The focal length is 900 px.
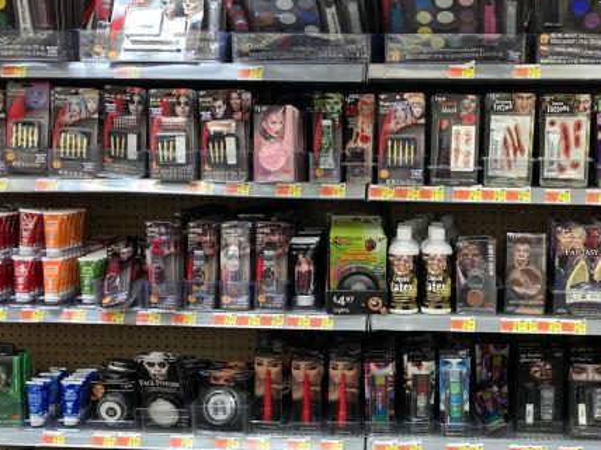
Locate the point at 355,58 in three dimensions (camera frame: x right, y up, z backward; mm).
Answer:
(169, 495, -2717)

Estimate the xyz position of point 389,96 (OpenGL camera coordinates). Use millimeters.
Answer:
(275, 391, -2760)

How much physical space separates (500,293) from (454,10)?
34.8 inches

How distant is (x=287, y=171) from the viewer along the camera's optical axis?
110 inches

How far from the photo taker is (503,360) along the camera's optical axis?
2.85m

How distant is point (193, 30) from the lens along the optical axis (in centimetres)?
279

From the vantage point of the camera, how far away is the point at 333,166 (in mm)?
2783

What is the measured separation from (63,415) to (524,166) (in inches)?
66.7

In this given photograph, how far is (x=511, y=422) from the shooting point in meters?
2.82

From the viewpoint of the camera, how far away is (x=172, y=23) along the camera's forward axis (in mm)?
2818

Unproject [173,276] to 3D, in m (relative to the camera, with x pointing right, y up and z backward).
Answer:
(-0.40, -0.17, -2.91)

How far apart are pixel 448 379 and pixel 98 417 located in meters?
1.15

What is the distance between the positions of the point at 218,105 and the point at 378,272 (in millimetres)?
709

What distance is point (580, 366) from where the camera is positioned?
2.74m

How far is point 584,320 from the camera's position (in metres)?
2.66

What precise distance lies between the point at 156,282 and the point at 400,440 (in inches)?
36.2

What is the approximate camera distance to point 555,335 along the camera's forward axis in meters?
2.95

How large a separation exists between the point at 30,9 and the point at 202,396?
4.31 ft
